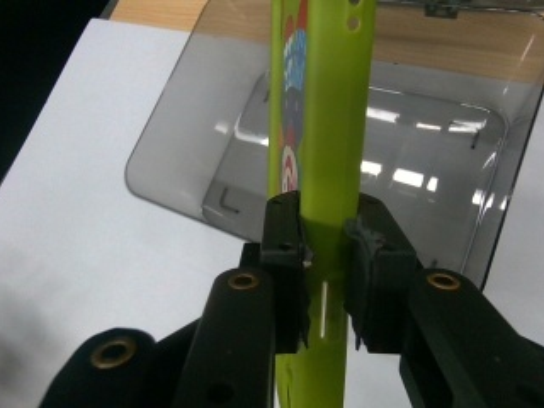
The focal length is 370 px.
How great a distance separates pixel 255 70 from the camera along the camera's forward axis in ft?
1.199

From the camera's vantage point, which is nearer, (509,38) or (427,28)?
(509,38)

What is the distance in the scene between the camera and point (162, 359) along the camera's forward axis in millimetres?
63

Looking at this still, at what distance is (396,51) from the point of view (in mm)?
298

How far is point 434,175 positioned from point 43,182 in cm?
41.4

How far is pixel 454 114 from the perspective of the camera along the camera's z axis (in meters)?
0.285

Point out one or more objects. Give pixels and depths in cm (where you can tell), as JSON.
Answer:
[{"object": "bin", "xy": [182, 162]}, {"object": "green package", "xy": [325, 128], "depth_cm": 8.0}]

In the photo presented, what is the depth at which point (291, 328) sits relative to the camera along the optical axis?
0.255 feet

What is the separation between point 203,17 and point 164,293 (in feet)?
0.756

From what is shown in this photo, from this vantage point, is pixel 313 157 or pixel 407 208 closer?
pixel 313 157

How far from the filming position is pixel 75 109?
1.458 ft

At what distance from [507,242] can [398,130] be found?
116 millimetres

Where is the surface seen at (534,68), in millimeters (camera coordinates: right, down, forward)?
(157, -81, 213)

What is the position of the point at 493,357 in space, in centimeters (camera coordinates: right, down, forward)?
(3.2, 2.2, 5.1)

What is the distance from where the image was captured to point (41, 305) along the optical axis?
380 millimetres

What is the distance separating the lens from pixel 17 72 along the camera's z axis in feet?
1.828

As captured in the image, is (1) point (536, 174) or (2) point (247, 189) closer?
(1) point (536, 174)
